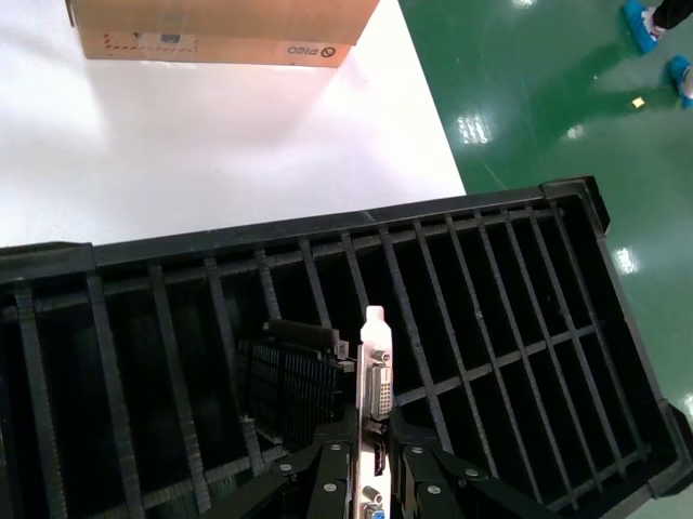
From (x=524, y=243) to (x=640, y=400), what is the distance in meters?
0.208

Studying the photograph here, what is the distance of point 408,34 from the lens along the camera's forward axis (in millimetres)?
649

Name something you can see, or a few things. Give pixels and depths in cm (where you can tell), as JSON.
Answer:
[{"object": "graphics card", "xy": [376, 373]}, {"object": "black container", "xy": [487, 293], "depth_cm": 43.5}]

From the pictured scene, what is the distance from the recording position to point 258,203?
18.80 inches

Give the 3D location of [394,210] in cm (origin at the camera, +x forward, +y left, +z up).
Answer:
(37.3, -4.0, 4.6)

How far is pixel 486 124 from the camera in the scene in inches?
67.98

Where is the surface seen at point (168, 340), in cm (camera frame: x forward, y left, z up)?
(29.3, 12.5, -5.4)

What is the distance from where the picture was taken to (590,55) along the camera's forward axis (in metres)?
2.177

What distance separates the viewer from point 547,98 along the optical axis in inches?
76.45

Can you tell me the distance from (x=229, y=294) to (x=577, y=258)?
386mm

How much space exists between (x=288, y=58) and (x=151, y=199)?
24.5 cm

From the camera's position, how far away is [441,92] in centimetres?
166.5

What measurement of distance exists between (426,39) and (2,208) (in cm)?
169.7

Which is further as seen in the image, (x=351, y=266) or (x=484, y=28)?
(x=484, y=28)

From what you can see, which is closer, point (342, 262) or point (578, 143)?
point (342, 262)

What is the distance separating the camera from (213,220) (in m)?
0.453

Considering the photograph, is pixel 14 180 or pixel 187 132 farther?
pixel 187 132

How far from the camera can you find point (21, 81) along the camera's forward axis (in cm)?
40.9
